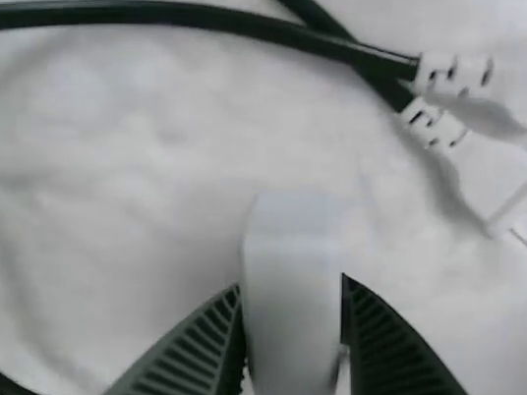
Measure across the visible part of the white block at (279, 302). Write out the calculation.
Physical size ≈ 2.2 cm
Edge pixels: (241, 301), (339, 305)
Apparent size = √((339 - 241)² + (305 - 301)²) = 98 px
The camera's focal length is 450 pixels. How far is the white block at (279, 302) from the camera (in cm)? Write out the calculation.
Depth = focal length · physical size / apparent size = 450 · 2.2 / 98 = 10.1 cm
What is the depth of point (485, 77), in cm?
9.9
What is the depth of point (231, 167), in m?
0.110
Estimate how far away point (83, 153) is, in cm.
10.9
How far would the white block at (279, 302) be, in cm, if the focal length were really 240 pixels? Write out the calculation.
Depth = focal length · physical size / apparent size = 240 · 2.2 / 98 = 5.4 cm
